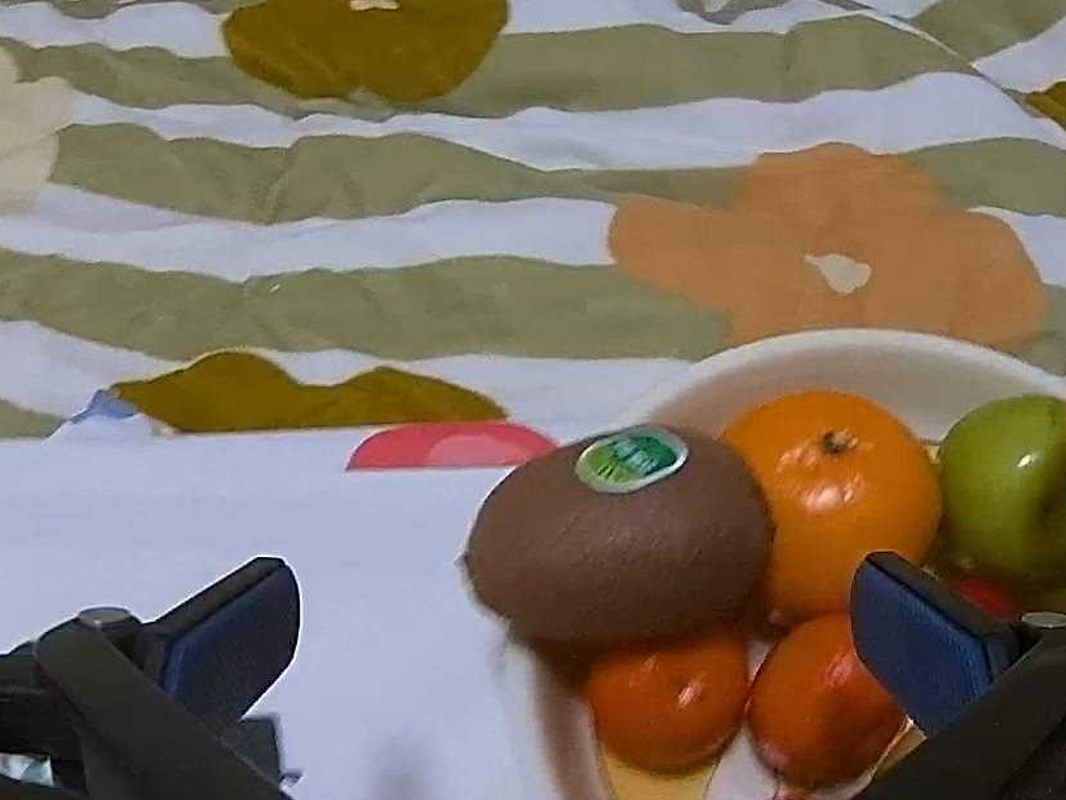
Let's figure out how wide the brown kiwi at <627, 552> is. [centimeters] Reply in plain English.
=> The width of the brown kiwi at <627, 552> is 4 centimeters.
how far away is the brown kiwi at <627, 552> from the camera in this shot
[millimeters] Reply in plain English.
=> The brown kiwi at <627, 552> sits 188 millimeters from the camera.
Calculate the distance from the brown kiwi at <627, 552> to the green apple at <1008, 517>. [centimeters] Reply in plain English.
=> The distance from the brown kiwi at <627, 552> to the green apple at <1008, 517> is 10 centimeters.
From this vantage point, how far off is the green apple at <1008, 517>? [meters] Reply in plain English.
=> In this image, the depth of the green apple at <1008, 517> is roughly 0.22 meters.
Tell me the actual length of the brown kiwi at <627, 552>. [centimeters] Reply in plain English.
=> The length of the brown kiwi at <627, 552> is about 7 centimeters.
